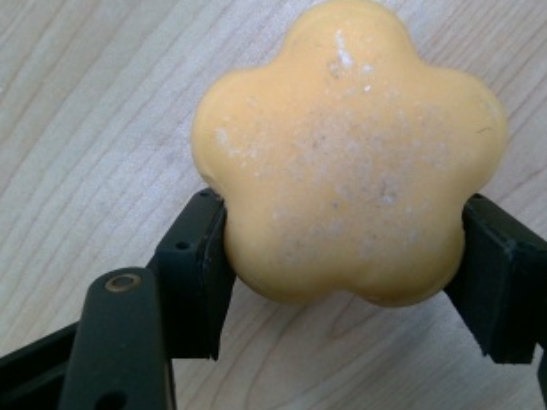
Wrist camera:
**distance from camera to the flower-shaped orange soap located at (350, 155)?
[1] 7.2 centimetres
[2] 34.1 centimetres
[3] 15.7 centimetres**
1

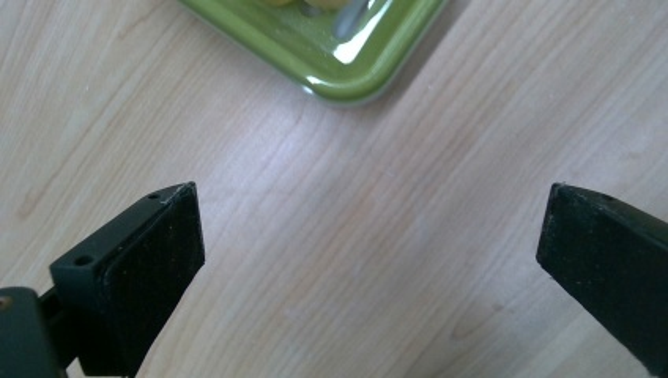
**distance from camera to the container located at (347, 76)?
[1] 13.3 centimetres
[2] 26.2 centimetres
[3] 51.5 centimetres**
1

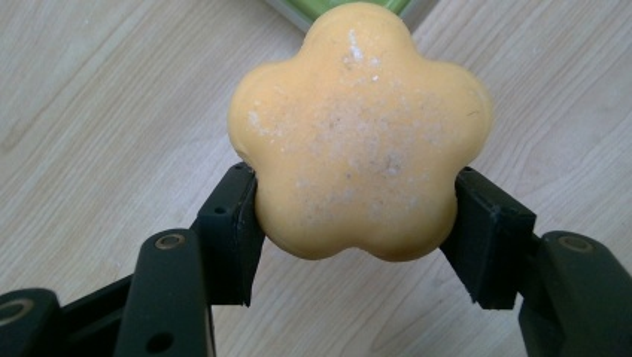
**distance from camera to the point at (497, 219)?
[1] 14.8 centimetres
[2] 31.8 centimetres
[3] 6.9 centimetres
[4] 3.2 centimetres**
3

